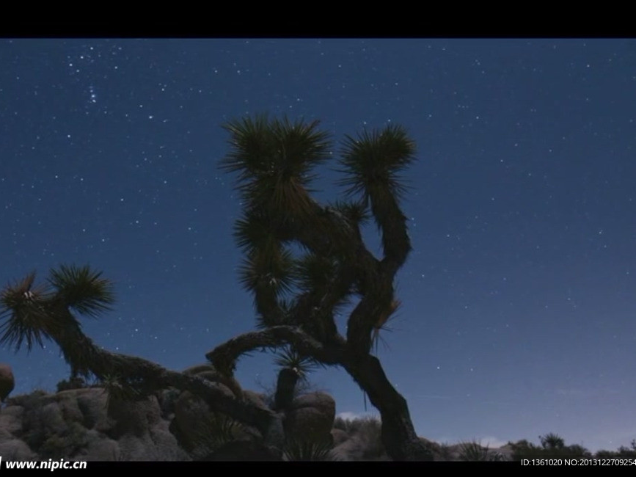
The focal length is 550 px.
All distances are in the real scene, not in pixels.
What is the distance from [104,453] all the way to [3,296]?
15.2ft

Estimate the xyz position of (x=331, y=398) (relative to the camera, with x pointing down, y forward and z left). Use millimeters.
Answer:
(4013, 13830, -332)

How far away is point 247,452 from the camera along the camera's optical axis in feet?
32.1

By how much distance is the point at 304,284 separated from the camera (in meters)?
11.8

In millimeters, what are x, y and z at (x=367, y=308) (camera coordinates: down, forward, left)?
(1273, 10058, -909)

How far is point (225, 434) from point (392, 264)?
4.50m

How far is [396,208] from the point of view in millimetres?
10131

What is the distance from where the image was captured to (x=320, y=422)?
42.2 ft

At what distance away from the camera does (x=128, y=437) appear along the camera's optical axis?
42.7ft

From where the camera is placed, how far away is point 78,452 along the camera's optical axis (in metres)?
12.0

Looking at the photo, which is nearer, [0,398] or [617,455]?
[617,455]

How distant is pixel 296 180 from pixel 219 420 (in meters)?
5.08

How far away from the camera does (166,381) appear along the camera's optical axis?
1044cm

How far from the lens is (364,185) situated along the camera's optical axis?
10206 mm

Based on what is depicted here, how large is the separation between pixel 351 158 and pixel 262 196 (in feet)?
6.21

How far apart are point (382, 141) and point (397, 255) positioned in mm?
2107

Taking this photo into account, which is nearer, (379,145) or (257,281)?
(379,145)

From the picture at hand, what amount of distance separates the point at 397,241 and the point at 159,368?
5127mm

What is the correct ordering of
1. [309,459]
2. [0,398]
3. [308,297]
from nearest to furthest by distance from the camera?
[309,459] < [308,297] < [0,398]

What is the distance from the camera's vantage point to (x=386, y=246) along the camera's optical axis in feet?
33.4

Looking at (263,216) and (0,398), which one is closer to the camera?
(263,216)

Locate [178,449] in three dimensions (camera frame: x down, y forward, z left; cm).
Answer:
(454, 1183, 300)

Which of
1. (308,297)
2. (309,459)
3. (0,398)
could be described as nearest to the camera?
(309,459)
